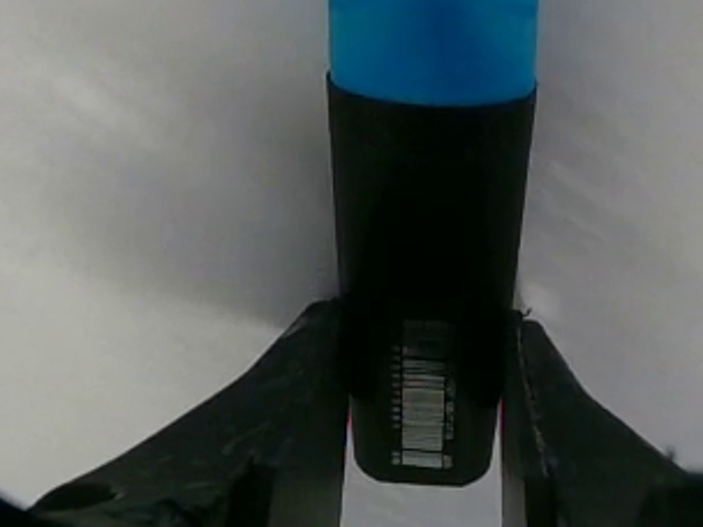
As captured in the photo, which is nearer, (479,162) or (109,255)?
(479,162)

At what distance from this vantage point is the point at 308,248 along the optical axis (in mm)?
146

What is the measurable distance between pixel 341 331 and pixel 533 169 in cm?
3.9

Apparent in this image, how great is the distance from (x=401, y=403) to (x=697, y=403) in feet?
0.20

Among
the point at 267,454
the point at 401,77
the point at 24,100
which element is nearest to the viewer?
the point at 267,454

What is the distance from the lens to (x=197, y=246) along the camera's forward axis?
0.15 metres

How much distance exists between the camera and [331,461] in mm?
128

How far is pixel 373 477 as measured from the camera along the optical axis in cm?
15.8

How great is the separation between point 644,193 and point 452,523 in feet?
0.25

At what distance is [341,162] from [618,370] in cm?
7.1

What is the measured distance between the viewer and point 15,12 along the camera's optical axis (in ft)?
0.42

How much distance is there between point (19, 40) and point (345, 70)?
4.6 centimetres

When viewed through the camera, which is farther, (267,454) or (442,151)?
(442,151)

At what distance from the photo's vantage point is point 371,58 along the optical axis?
0.11 m

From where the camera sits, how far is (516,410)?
109mm

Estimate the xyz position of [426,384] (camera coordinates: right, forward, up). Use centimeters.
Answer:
(1.2, 14.2, -1.9)

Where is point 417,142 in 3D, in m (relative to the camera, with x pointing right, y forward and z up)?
(0.009, 0.117, 0.016)

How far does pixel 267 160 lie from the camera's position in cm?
13.9

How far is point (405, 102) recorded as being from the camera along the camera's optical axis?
0.11 meters

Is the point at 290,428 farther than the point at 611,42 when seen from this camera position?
No

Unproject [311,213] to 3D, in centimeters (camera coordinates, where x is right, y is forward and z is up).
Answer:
(-0.6, 14.3, 0.8)

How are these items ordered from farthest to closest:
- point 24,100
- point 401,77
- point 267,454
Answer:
point 24,100, point 401,77, point 267,454
